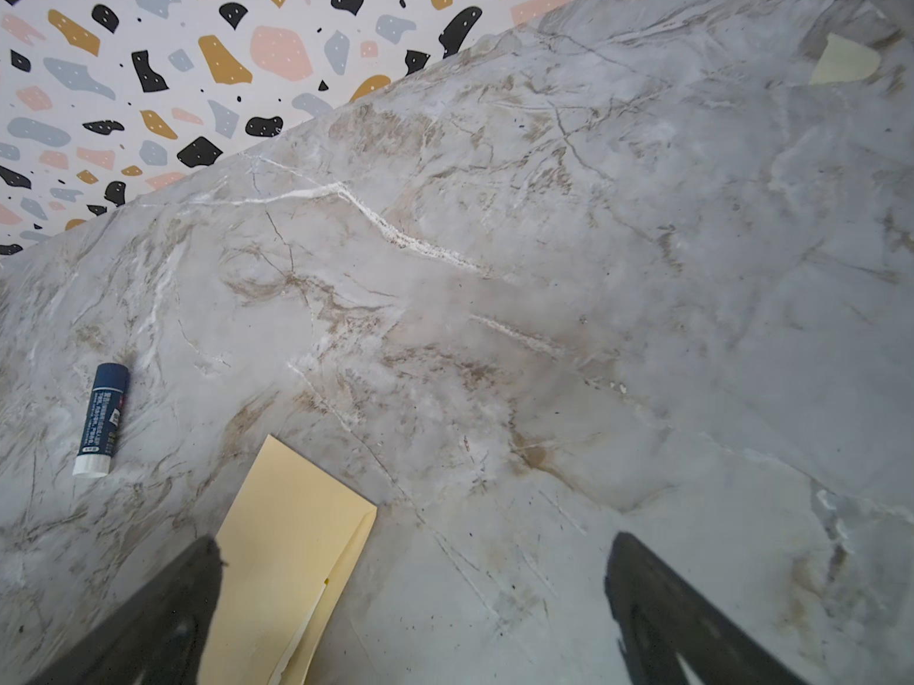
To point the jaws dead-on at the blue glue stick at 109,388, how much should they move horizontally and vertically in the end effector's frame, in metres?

0.288 to the left; 0.130 down

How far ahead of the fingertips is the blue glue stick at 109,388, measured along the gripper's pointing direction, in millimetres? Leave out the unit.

255

